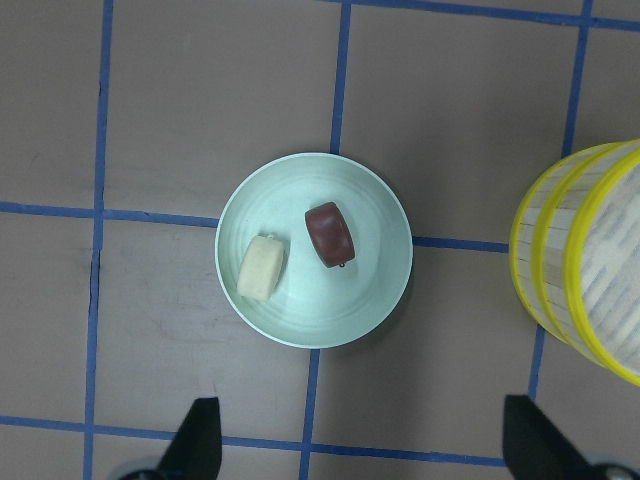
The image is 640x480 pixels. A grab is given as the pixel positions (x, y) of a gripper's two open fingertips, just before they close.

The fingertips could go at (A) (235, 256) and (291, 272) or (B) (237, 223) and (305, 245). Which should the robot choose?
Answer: A

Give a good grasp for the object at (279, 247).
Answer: [[235, 256], [290, 275]]

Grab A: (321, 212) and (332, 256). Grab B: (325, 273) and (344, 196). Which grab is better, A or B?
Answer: B

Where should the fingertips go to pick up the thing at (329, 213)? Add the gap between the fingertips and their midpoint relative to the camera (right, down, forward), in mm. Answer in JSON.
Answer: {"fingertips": [[302, 244], [356, 223]], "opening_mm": 60, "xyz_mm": [6, -5, 478]}

